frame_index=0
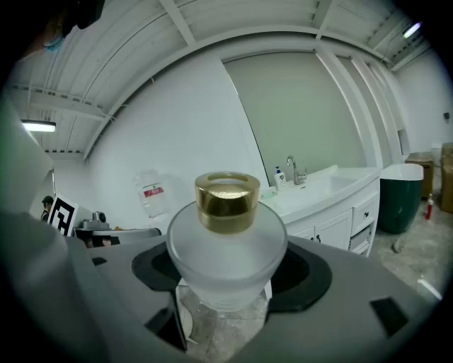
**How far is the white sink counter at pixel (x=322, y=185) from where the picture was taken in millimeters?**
741

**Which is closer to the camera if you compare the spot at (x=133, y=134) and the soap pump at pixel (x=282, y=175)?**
soap pump at pixel (x=282, y=175)

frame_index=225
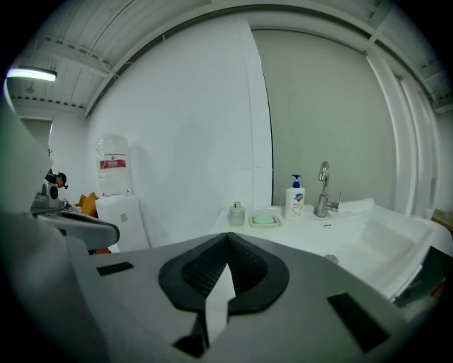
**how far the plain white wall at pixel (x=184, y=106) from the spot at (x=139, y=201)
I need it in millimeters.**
848

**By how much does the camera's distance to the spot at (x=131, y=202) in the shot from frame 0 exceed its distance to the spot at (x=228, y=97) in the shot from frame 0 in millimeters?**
222

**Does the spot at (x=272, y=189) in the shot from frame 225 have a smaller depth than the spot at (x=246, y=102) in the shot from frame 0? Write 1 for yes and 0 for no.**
1

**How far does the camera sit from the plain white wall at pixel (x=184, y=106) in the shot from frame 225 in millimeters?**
581

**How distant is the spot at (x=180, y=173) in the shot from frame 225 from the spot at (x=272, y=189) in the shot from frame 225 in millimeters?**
536

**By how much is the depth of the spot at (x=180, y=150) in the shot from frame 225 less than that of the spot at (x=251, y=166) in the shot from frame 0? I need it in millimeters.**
329

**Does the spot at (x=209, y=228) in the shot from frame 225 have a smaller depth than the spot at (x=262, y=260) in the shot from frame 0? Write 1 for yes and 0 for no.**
0

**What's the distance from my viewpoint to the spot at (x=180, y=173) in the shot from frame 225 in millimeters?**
632

